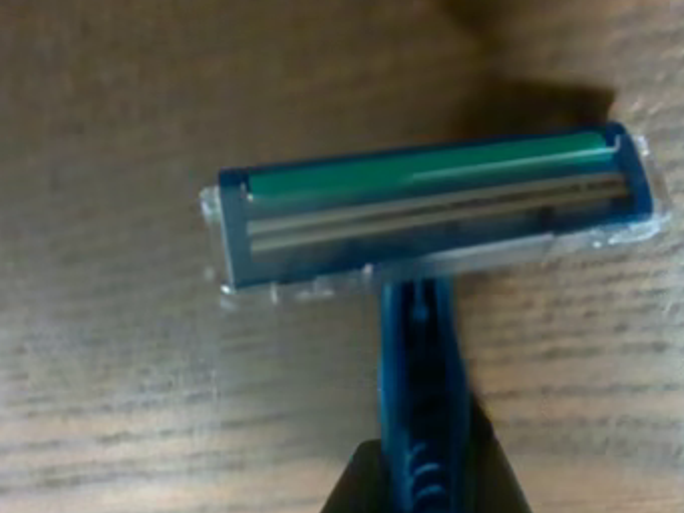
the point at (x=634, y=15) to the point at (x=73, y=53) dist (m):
0.061
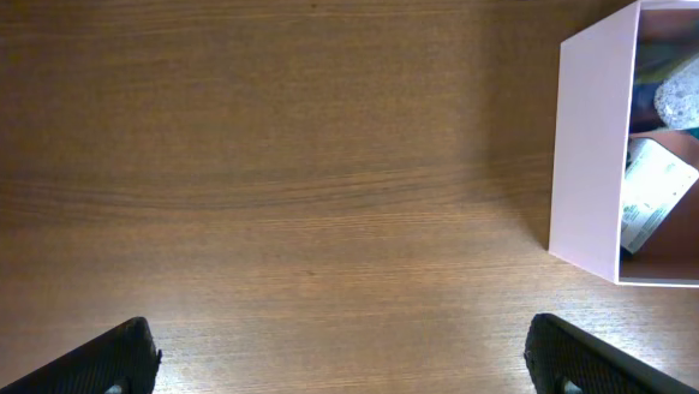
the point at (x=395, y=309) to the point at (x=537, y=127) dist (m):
0.211
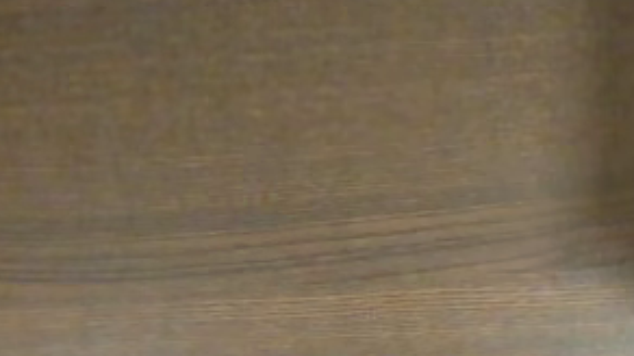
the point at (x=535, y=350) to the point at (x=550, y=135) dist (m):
0.110
